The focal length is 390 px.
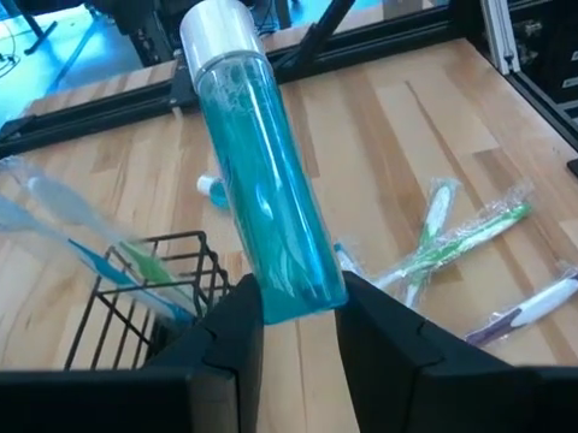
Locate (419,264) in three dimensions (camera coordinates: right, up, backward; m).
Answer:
(0.098, -0.036, -0.299)

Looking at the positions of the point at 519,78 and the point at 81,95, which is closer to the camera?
the point at 519,78

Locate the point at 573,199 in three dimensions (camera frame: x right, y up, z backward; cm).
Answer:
(23.3, 1.4, -33.1)

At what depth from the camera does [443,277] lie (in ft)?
1.012

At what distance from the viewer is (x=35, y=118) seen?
636mm

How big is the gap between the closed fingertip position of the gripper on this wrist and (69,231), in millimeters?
148

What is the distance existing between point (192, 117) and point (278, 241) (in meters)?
0.512

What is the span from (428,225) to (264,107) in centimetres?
27.1

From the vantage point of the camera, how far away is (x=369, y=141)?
43.8cm

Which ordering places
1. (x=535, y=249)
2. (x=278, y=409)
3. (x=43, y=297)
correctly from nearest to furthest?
(x=278, y=409) < (x=535, y=249) < (x=43, y=297)

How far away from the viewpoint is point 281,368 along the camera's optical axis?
0.934ft

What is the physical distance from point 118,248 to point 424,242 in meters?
0.233

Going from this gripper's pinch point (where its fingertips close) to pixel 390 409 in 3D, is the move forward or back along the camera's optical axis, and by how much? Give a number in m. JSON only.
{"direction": "back", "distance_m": 0.040}

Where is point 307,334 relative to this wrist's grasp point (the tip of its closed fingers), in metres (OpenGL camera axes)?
(0.010, -0.070, -0.188)

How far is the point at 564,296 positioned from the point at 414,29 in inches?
16.59

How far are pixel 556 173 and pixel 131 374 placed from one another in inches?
16.02

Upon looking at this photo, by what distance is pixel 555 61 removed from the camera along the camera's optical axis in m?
0.565

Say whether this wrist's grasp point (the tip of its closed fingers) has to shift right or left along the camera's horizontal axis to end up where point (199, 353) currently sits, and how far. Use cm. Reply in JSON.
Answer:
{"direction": "left", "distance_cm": 1.8}

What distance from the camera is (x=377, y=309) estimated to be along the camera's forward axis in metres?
0.081

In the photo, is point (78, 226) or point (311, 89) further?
point (311, 89)

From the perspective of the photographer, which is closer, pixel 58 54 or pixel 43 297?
pixel 43 297

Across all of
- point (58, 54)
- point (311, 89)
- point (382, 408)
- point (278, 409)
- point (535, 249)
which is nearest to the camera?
point (382, 408)

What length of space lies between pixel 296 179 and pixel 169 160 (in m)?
0.440

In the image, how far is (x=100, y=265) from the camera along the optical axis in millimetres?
230

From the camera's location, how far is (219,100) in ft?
0.324

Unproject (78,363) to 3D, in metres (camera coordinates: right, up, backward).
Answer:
(-0.180, -0.127, -0.321)

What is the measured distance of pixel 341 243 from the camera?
13.73 inches
